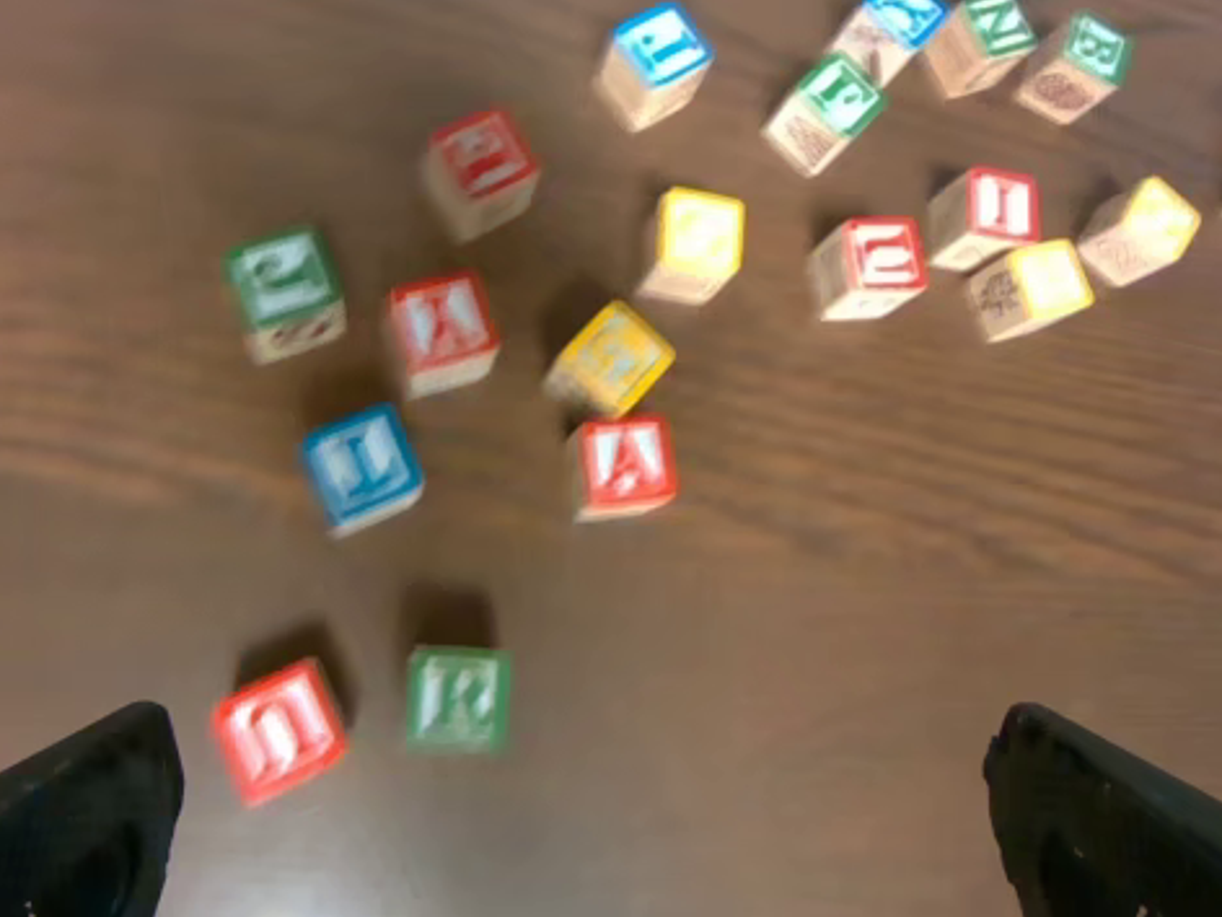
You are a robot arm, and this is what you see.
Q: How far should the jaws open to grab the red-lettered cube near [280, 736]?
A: Around 3.3 cm.
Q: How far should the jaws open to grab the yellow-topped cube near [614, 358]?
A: Around 3.8 cm.
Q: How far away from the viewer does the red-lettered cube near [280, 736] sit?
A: Around 24.4 cm.
